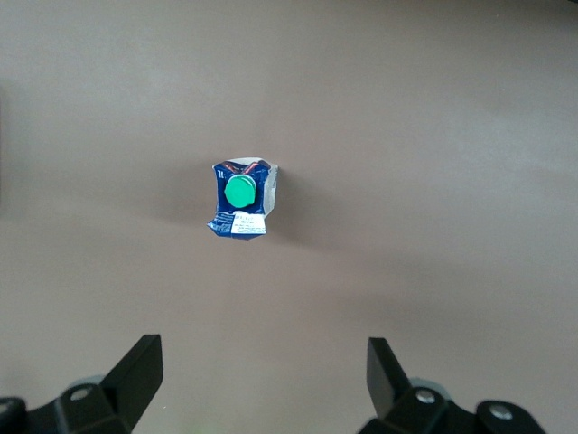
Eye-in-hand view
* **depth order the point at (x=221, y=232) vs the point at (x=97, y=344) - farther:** the point at (x=97, y=344)
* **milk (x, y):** (x=242, y=200)
